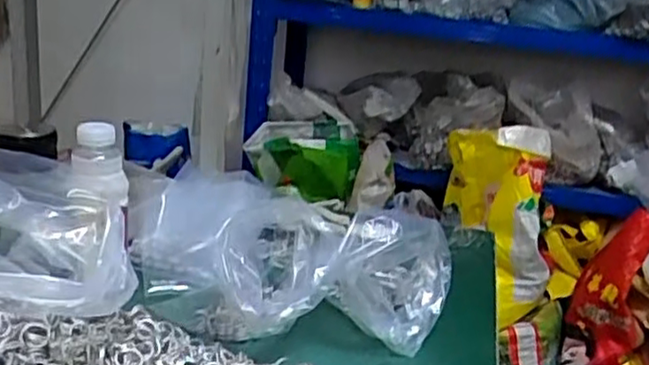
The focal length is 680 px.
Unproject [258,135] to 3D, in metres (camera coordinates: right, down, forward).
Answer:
(-0.198, -0.142, 2.057)

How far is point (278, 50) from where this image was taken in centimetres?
217.3

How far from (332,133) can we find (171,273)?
48.48 inches

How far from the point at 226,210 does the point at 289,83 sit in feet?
4.206

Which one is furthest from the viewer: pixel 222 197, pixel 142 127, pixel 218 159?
pixel 142 127

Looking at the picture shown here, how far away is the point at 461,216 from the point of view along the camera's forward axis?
6.205ft

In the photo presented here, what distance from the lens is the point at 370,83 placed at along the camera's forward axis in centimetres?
210.9

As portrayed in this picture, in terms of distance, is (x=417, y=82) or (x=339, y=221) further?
(x=417, y=82)

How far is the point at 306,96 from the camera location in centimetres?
220.6

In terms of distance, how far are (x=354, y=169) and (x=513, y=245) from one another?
0.517m

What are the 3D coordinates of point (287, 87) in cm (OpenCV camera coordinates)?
(-11.7, -30.3, 218.1)

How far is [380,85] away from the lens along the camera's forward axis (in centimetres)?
209.9

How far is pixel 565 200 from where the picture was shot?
1.961 m

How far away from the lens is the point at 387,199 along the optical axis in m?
1.860

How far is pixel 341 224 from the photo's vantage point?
1047 millimetres

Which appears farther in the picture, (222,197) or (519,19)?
(519,19)

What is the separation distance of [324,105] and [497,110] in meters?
0.543

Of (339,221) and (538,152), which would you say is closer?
(339,221)

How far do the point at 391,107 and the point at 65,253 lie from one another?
1.615 metres

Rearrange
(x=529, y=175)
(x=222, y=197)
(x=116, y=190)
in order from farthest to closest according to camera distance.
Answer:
(x=529, y=175) → (x=222, y=197) → (x=116, y=190)

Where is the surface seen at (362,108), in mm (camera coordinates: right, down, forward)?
(120, -230, 2125)

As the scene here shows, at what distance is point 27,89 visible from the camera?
5.371 feet

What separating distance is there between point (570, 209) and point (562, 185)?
0.075 m
